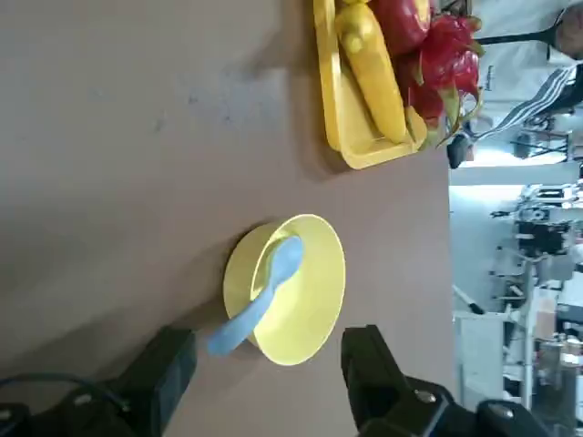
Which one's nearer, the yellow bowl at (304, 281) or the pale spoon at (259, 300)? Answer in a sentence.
Depth-wise, of the yellow bowl at (304, 281) and the pale spoon at (259, 300), the nearer is the pale spoon.

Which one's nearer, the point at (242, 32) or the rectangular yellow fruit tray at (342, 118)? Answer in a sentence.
Depth-wise, of the point at (242, 32) and the rectangular yellow fruit tray at (342, 118), the nearer is the point at (242, 32).

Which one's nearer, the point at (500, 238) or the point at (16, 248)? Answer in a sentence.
Depth-wise, of the point at (500, 238) and the point at (16, 248), the nearer is the point at (16, 248).

